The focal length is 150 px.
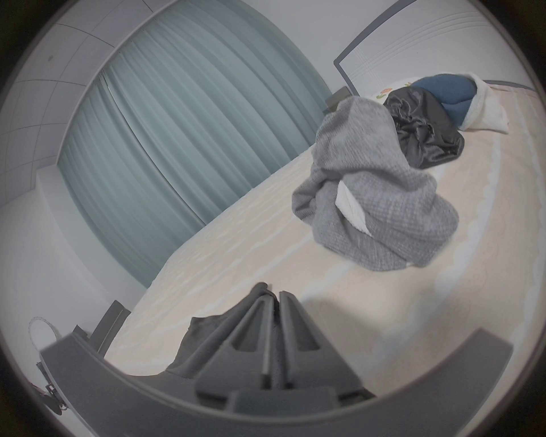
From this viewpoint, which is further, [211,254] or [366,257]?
[211,254]

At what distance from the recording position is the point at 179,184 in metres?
1.21

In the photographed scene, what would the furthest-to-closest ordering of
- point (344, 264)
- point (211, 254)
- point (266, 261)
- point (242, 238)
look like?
point (211, 254) → point (242, 238) → point (266, 261) → point (344, 264)

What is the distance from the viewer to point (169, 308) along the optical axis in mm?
292

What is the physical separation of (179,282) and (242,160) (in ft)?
3.48

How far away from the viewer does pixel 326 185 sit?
197 millimetres

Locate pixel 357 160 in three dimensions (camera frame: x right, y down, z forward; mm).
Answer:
(74, -51, 113)

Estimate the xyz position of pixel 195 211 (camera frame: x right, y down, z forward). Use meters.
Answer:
(-0.740, -0.064, 1.322)

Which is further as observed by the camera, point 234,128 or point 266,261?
point 234,128

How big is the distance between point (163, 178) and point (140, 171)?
301mm

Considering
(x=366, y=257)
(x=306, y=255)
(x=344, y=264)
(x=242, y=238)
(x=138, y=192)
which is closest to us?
(x=366, y=257)

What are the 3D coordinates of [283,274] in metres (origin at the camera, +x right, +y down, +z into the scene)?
(0.014, 0.069, 0.175)

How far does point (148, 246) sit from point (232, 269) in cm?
187.5

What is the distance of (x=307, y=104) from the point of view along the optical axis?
1121mm

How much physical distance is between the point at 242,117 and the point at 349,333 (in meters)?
1.38

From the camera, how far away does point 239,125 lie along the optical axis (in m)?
1.09

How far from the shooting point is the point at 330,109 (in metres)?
1.05

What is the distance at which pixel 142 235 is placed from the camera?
4.537ft

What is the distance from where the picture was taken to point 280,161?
1.24m

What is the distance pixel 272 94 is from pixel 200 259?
1.36m

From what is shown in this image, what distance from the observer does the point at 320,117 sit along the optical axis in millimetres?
1182

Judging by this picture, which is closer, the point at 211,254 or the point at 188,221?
the point at 211,254

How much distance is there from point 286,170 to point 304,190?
21.37 inches
